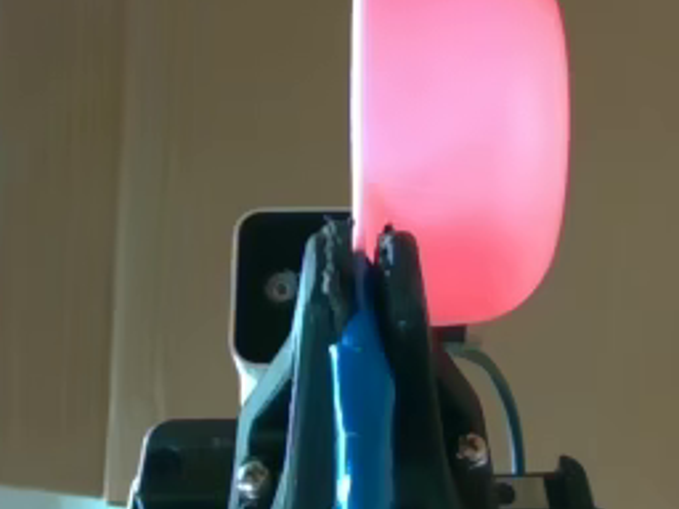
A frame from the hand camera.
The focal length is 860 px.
> What's the z-distance of the spot at pixel [1, 54] from the camera?
[A] 1198 mm
[B] 839 mm
[C] 1712 mm
B
> Which of the spot at pixel [537, 125] and the spot at pixel [255, 454] is at the greater distance from the camera?
[A] the spot at pixel [537, 125]
[B] the spot at pixel [255, 454]
B
> From where this photo was taken, how far away is the spot at pixel [78, 78]?
[A] 499 mm
[B] 834 mm
[C] 1395 mm
B
> Report the depth value at the spot at pixel [322, 316].
[A] 165 mm
[B] 328 mm
[C] 117 mm
[D] 233 mm
C
> Taking depth into account, what's the distance between the spot at pixel [468, 96] and the spot at pixel [537, 125]?
12 mm
> What distance is the spot at pixel [468, 96] from the camera at?
[A] 138 mm
[B] 73 mm
A
